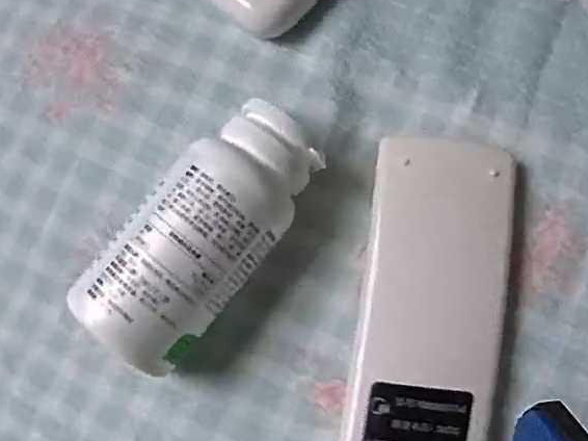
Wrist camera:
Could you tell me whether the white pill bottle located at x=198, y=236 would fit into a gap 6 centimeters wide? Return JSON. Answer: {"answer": true}
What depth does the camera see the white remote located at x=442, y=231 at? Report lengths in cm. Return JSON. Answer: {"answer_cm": 23.5}
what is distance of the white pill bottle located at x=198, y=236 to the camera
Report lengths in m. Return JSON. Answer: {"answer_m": 0.220}
